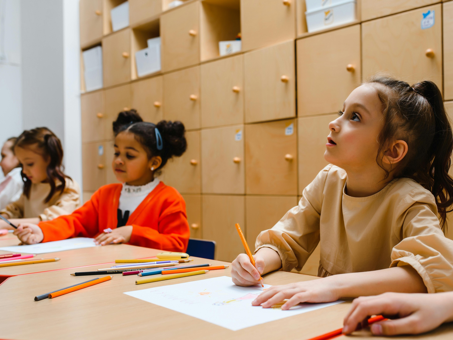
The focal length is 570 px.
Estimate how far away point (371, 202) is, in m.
1.213
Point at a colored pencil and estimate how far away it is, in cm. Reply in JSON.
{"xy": [170, 276], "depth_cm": 110.3}
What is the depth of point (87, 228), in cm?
193.5
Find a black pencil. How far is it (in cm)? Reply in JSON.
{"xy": [47, 294], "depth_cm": 96.6}
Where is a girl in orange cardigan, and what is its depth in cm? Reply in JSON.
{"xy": [129, 198], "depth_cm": 195.1}
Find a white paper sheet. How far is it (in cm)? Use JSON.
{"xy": [220, 302], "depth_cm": 93.5}
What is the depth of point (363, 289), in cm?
95.4
